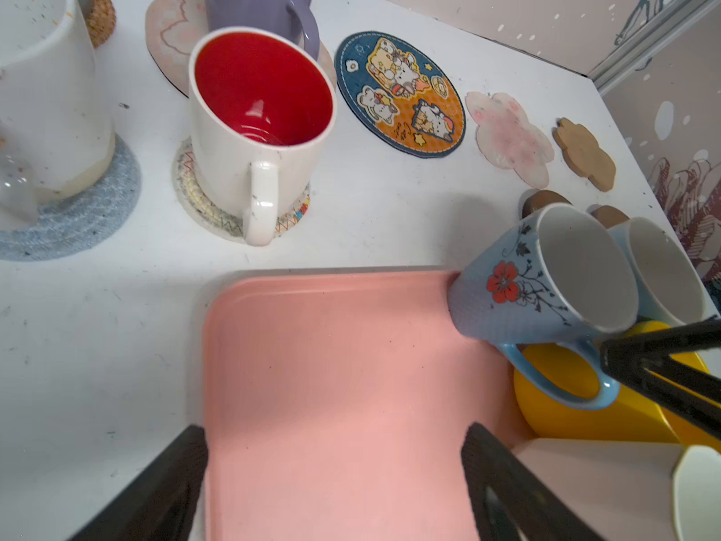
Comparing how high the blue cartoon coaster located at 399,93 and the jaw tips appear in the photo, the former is higher.
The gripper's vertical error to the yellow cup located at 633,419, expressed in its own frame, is 80 millimeters down.
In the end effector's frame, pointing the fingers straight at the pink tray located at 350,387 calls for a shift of 13 millimeters right and 82 millimeters down.
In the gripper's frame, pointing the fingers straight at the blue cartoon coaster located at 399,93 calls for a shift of 79 millimeters right and 95 millimeters up.
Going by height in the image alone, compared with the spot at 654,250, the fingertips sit lower.
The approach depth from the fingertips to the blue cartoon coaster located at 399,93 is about 345 millimeters.
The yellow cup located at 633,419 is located 217 millimeters from the end effector's fingertips.
